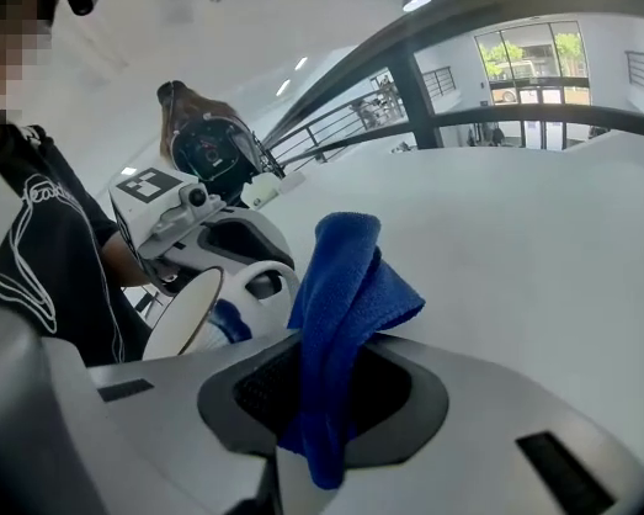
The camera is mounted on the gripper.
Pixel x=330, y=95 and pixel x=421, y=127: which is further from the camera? pixel x=330, y=95
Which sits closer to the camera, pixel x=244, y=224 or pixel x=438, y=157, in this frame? pixel x=244, y=224
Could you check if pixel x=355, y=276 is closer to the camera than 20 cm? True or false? True
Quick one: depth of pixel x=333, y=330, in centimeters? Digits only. 8.3
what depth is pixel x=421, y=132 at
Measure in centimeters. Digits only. 37.9
